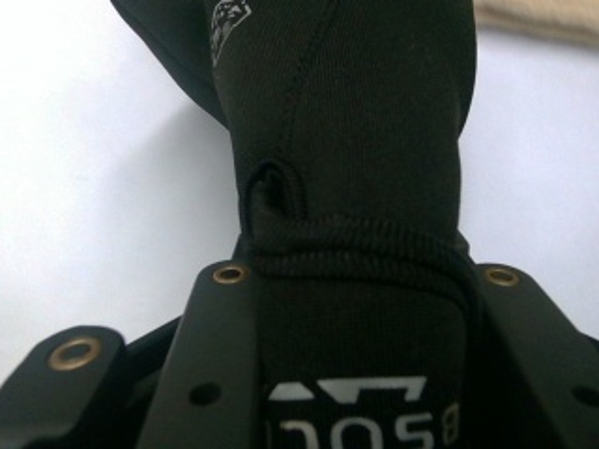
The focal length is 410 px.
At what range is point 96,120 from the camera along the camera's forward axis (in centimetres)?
18.4

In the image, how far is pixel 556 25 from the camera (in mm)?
174

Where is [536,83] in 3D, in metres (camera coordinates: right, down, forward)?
(0.105, -0.063, 0.175)

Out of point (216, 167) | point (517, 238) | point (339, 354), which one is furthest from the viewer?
point (216, 167)

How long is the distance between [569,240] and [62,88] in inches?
8.93

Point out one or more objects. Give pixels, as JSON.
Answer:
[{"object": "black glove", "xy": [350, 141]}]

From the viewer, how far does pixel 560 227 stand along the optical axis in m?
0.151

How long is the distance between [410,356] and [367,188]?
2.8cm

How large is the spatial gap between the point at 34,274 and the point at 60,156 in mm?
52

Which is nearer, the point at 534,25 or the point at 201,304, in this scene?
the point at 201,304

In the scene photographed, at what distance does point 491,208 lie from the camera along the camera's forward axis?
0.508ft

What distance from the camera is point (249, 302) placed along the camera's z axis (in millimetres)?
74

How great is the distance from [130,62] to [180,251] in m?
0.101

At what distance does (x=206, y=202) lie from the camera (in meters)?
0.165

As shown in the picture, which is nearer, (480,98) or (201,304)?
(201,304)

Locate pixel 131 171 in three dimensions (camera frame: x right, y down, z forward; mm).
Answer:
(-70, -22, 173)

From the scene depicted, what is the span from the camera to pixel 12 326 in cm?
15.2

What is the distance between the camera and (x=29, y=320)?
153 millimetres
